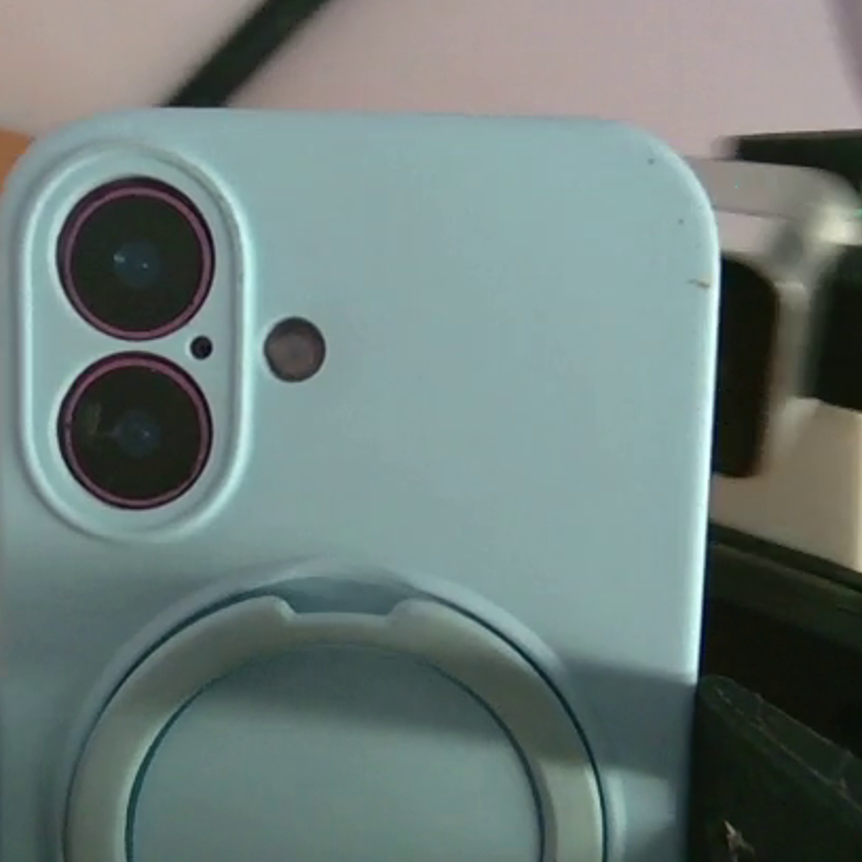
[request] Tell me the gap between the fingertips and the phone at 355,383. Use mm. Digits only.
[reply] 43
